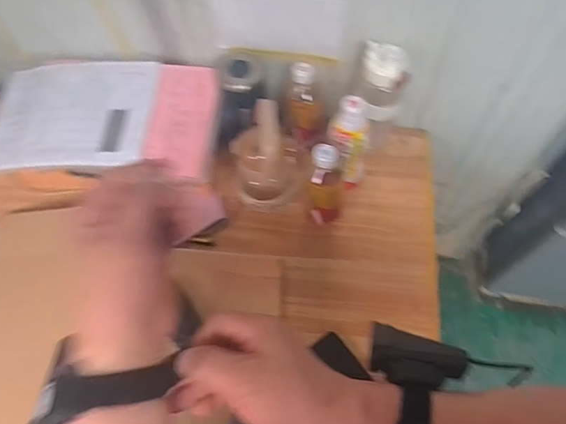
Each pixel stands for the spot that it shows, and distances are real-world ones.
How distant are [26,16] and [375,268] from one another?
752 millimetres

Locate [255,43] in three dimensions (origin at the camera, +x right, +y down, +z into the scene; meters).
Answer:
(-0.045, -0.280, 0.718)

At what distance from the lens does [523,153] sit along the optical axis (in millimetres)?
845

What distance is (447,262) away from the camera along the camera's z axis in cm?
135.2

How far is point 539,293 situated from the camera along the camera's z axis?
4.306 feet

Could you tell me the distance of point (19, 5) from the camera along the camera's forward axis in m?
0.770

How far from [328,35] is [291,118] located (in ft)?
0.494

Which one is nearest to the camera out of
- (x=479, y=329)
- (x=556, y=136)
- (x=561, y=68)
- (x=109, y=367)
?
(x=109, y=367)

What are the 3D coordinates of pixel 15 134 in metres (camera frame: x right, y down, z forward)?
(-0.451, -0.132, 0.767)

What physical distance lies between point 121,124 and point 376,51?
0.440m

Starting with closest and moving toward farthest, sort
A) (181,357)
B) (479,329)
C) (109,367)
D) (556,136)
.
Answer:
(109,367) → (181,357) → (556,136) → (479,329)

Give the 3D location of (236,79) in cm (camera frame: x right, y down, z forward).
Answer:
(-7.5, -21.9, 71.6)

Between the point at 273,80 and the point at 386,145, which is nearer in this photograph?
the point at 273,80

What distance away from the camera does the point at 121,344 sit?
0.287 m

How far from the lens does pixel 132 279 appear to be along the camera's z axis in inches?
11.64

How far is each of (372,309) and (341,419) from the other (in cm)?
43.1

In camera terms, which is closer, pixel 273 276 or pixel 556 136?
pixel 273 276

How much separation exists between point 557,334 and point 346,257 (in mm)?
995

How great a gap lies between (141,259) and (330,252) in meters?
0.477

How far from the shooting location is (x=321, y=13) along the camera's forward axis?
2.167 feet

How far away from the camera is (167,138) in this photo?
0.749 m

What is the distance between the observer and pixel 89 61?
2.662ft

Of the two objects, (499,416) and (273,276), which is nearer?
(499,416)
